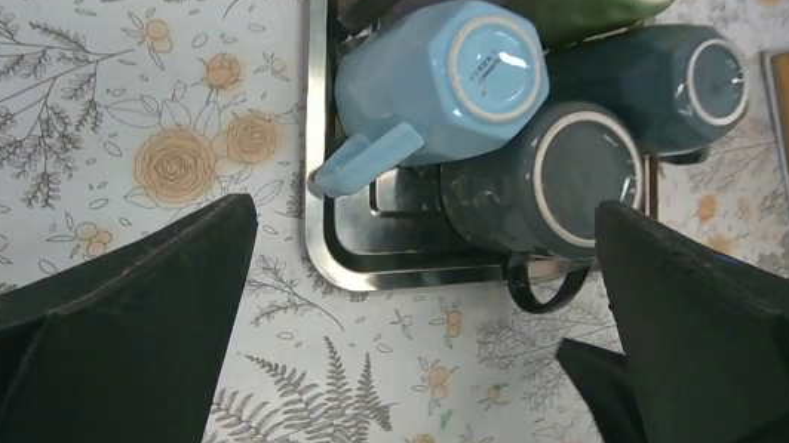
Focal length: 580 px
Which half of the photo should I crop off to remove the dark grey mug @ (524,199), right or left?
right

Which half of the picture (right or left) would you mask so that the dark grey mug disappears?
right

